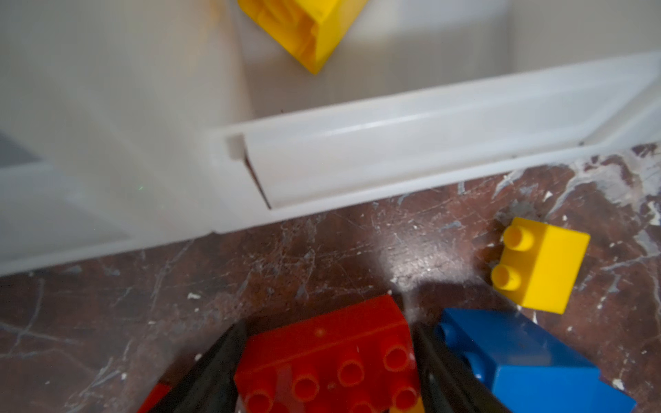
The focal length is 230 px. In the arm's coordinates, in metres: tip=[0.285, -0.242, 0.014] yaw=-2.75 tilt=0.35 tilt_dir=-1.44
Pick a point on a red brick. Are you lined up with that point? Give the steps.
Red brick: pixel (322, 360)
Going straight down, the gripper lands at: (327, 339)
Offset right in the picture ~ -0.004 m
Offset up in the picture ~ 0.004 m
Picture right, in the arm's axes = (cos(yaw), sin(yaw)) = (cos(-2.75), sin(-2.75)) = (-0.924, -0.382)
Picture up, in the arm's axes = (-sin(yaw), cos(yaw)) = (0.382, -0.924)
Move = offset right * picture right + offset up * picture up = -0.004 * (-0.924, -0.382) + 0.004 * (0.382, -0.924) = (0.005, -0.002) m
Goal = tip + move = (0.285, -0.242) + (0.005, -0.002) = (0.290, -0.244) m
Distance to move = sqrt(0.005**2 + (-0.002)**2) = 0.005 m
Lined up (within 0.02 m)? 0.005 < 0.02, so yes
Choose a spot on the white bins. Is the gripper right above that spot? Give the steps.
White bins: pixel (429, 143)
Going straight down, the gripper lands at: (327, 339)
Offset right in the picture ~ 0.020 m
Offset up in the picture ~ 0.069 m
Picture right, in the arm's axes = (cos(yaw), sin(yaw)) = (cos(-2.75), sin(-2.75)) = (-0.924, -0.382)
Picture up, in the arm's axes = (-sin(yaw), cos(yaw)) = (0.382, -0.924)
Move = offset right * picture right + offset up * picture up = 0.020 * (-0.924, -0.382) + 0.069 * (0.382, -0.924) = (0.008, -0.071) m
Goal = tip + move = (0.285, -0.242) + (0.008, -0.071) = (0.293, -0.313) m
Distance to move = sqrt(0.008**2 + (-0.071)**2) = 0.071 m
Lined up (within 0.02 m)? 0.071 >= 0.02, so no
